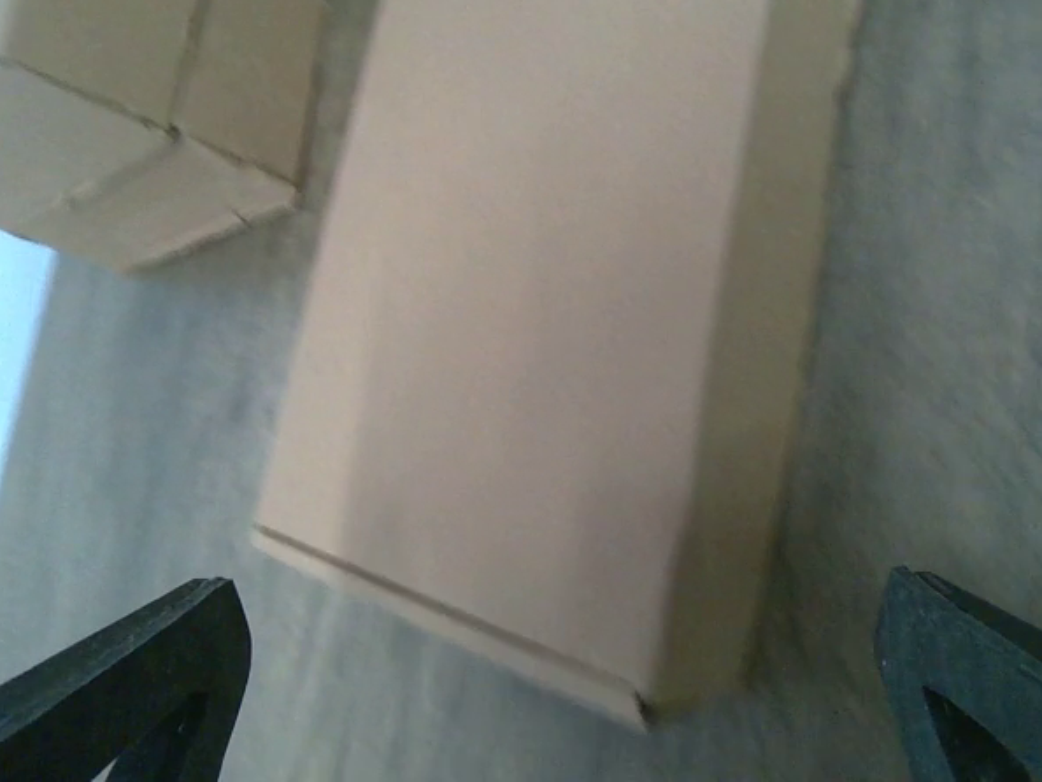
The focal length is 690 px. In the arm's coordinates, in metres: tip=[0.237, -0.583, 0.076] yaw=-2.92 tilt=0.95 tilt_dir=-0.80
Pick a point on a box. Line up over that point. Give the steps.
Box: pixel (151, 62)
Spot straight below the gripper: (649, 613)
Error right in the picture ≈ -0.164 m
Error up in the picture ≈ 0.179 m
Picture right, in the arm's axes = (cos(yaw), sin(yaw)) = (cos(-2.92), sin(-2.92)) = (-0.976, -0.220)
Picture up, in the arm's axes = (-sin(yaw), cos(yaw)) = (0.220, -0.976)
Move = error right * picture right + error up * picture up = -0.164 * (-0.976, -0.220) + 0.179 * (0.220, -0.976) = (0.199, -0.139) m
New position = tip + move = (0.237, -0.583) + (0.199, -0.139) = (0.436, -0.722) m
Distance to move = sqrt(0.199^2 + (-0.139)^2) = 0.243 m
Already lined up (within 0.02 m)? 0.243 >= 0.02, so no
